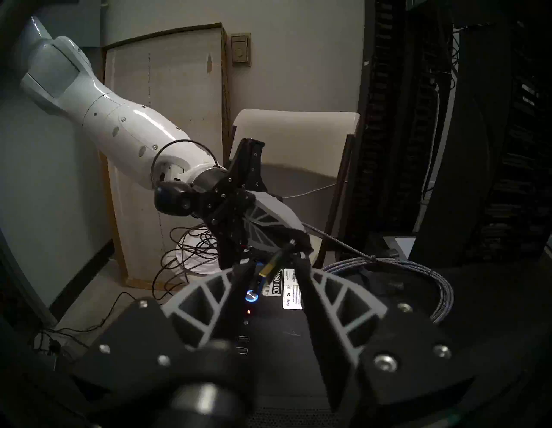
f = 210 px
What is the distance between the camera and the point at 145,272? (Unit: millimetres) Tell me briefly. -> The z-distance from the camera to the point at 145,272 is 1088 millimetres.
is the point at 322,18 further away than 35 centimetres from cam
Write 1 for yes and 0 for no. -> 1
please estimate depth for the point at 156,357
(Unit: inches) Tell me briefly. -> The estimated depth of the point at 156,357 from the camera is 2.0 inches.
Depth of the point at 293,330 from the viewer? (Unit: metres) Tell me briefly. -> The camera is separated from the point at 293,330 by 0.232 metres.
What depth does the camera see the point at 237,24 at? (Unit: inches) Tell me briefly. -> The point at 237,24 appears at a camera distance of 31.2 inches.
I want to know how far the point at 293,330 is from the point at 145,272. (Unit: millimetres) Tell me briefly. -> Taking depth into account, the point at 293,330 and the point at 145,272 are 1143 millimetres apart.
